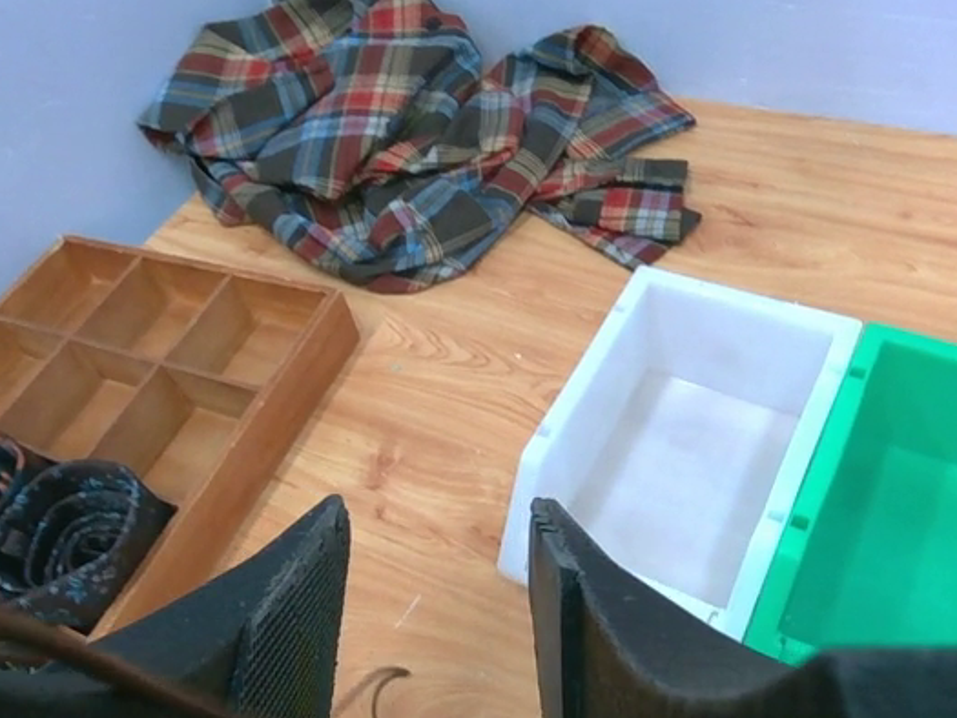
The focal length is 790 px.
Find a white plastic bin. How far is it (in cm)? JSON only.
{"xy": [675, 440], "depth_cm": 45.6}
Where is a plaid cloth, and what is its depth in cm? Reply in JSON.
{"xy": [369, 148], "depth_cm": 60.5}
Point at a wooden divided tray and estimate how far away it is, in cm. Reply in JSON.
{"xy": [148, 359], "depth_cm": 50.6}
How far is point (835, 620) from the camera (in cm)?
37.9
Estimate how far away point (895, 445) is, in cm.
42.6
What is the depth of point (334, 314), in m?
0.516
